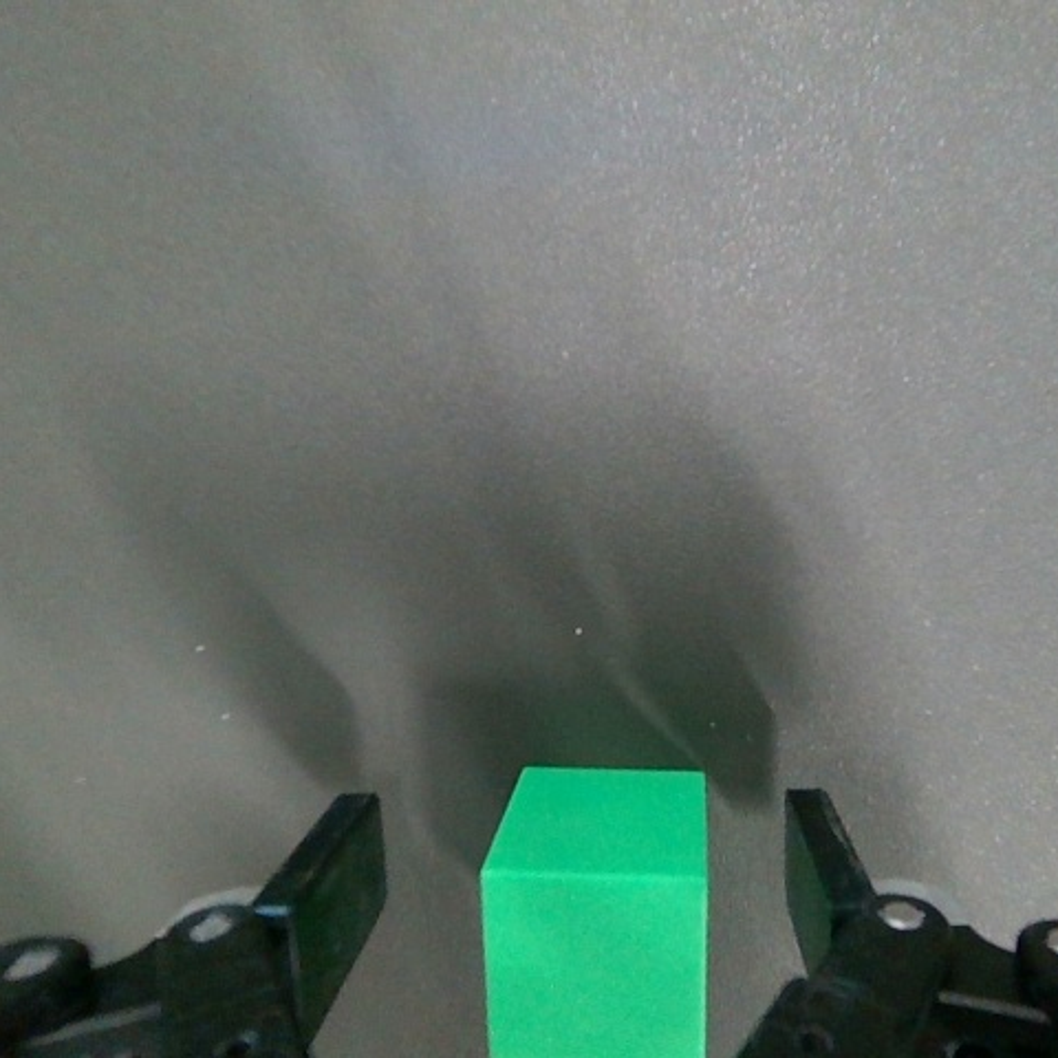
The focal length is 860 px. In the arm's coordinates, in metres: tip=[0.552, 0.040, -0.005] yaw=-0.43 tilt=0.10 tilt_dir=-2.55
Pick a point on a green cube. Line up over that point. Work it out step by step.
Green cube: at (596, 865)
Where the gripper would land: (585, 861)
Error right in the picture ≈ 0.006 m
Error up in the picture ≈ 0.020 m
Picture right, in the arm's axes = (cos(yaw), sin(yaw)) = (cos(-0.43), sin(-0.43)) = (0.909, -0.417)
Picture up, in the arm's axes = (-sin(yaw), cos(yaw)) = (0.417, 0.909)
Move = error right × picture right + error up × picture up = 0.006 × (0.909, -0.417) + 0.020 × (0.417, 0.909) = (0.014, 0.016) m
Goal = tip + move = (0.552, 0.040) + (0.014, 0.016) = (0.566, 0.056) m
Distance to move = √(0.014² + 0.016²) = 0.021 m
Lined up already (within 0.02 m)? 0.021 ≥ 0.02, so no
